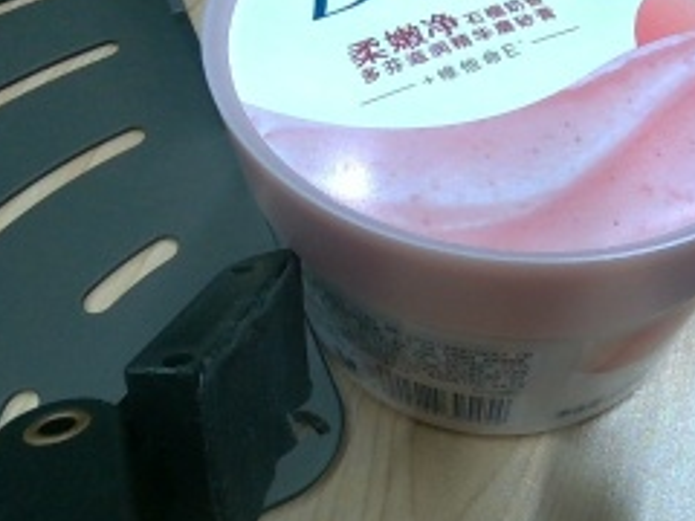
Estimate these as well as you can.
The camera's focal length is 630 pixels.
The z-distance from the camera to the tub at (x=522, y=143) is 7.1 cm.
The surface at (x=441, y=206) sits 6.9 cm from the camera.
The surface at (x=644, y=432) lies at roughly 12.5 cm from the camera.
From the viewpoint of this photo, the surface at (x=569, y=56) is 7.5 cm away.
Looking through the camera, the surface at (x=563, y=146) is about 7.0 cm away.
Comparing how far the surface at (x=650, y=444) and the surface at (x=291, y=204) are from the camera, the nearer is the surface at (x=291, y=204).
The distance from the tub at (x=522, y=143) to the surface at (x=325, y=426) is 8.5 cm.
The surface at (x=325, y=426) sits 13.6 cm from the camera.
